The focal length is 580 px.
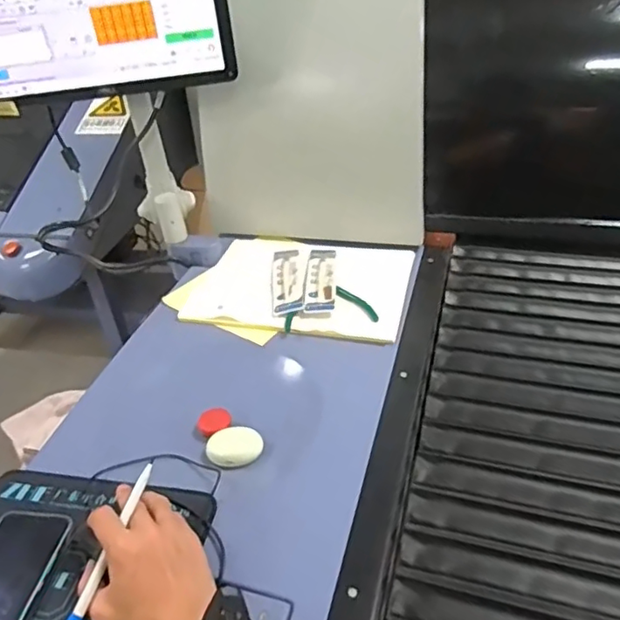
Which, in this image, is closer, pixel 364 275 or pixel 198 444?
pixel 198 444

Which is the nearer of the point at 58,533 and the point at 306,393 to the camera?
the point at 58,533

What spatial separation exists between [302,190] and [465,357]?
42.9 cm

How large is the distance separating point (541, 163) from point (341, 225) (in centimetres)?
72.4

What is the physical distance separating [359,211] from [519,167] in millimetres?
689

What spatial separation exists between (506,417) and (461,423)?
0.048 meters

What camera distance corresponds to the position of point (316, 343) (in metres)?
0.772

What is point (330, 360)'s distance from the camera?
746 mm

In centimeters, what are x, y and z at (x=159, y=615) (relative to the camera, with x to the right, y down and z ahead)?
(-11.5, 23.1, 44.8)

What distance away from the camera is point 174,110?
1505mm

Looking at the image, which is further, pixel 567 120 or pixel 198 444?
pixel 567 120

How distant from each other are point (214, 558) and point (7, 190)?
131.7cm

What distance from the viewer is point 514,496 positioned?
1.875ft

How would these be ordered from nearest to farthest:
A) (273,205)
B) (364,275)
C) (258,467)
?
(258,467) → (364,275) → (273,205)

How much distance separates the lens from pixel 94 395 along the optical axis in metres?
0.711

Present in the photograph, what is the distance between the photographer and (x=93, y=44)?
0.767 m

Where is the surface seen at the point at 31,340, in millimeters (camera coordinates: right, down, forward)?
(-1262, 135, 2586)

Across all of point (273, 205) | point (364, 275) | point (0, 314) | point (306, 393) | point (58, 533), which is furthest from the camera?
point (0, 314)

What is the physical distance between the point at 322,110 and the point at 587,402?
592 millimetres

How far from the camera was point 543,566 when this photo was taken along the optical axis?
1.693 feet

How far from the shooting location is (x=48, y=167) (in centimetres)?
152.9

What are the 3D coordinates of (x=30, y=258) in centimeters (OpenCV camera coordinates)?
(-68.2, -12.7, 138.5)

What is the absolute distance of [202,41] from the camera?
0.775 m
